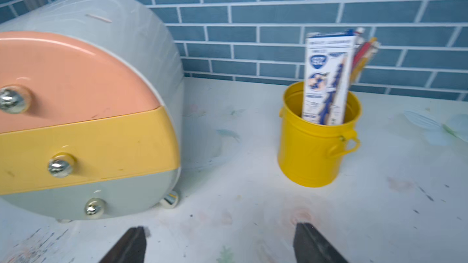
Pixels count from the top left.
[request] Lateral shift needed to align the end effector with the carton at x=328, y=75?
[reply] 13.5cm to the right, more or less.
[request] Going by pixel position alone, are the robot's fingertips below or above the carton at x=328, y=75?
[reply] The robot's fingertips appear below the carton at x=328, y=75 in the camera image.
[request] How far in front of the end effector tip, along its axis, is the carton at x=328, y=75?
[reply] Something like 19.1cm.
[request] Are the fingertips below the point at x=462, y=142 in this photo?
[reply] Yes.
